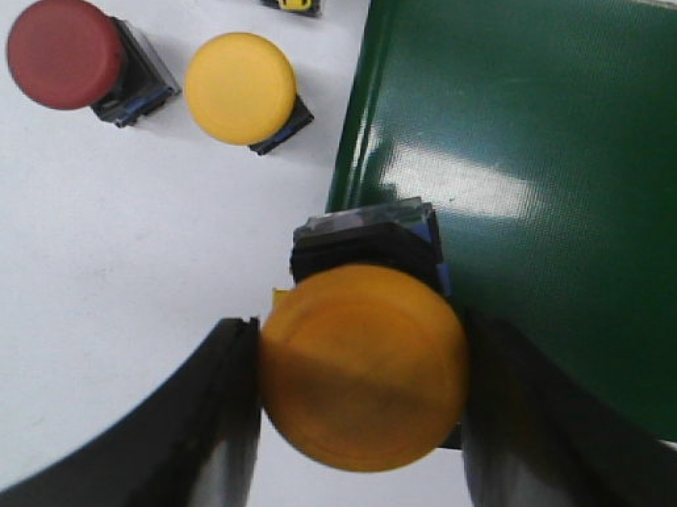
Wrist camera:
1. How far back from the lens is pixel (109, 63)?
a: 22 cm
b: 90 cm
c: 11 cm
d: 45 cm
a
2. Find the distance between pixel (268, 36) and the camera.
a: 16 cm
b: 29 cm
b
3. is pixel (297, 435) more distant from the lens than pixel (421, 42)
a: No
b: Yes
a
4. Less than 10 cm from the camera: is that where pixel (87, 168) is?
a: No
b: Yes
a
